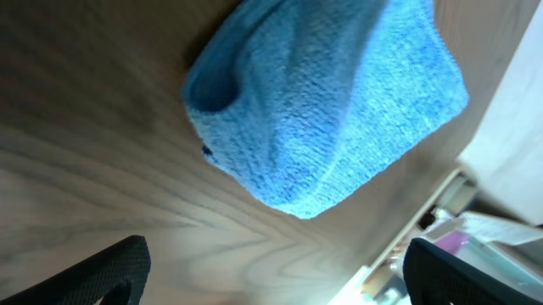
### Need the left-right offset of the blue terry wrt the fingertips. (Unit: cm) Use a full sentence.
Compared with the fingertips, the blue terry sits off to the side by 2.3 cm to the right.

### If the hand keeps moving straight where it points, how far until the fingertips are level with the blue terry? (Unit: cm) Use a full sentence.
Along the gripper's pointing direction, the blue terry lies ahead of the fingertips by 4.8 cm.

### Do the fingers need to come up or go down in the wrist cam's view to aim at the blue terry? Use a full sentence.
In the camera picture, the vertical way to aim at the blue terry is up.

